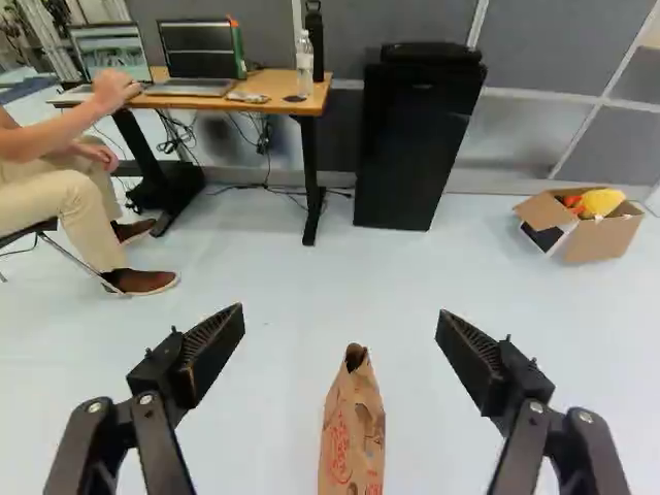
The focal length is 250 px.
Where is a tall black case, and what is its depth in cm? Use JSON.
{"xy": [418, 105], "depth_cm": 99.4}
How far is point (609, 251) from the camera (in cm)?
127.2
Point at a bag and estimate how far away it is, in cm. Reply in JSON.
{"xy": [352, 464], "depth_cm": 52.8}
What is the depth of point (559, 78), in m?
1.233
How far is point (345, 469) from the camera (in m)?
0.547
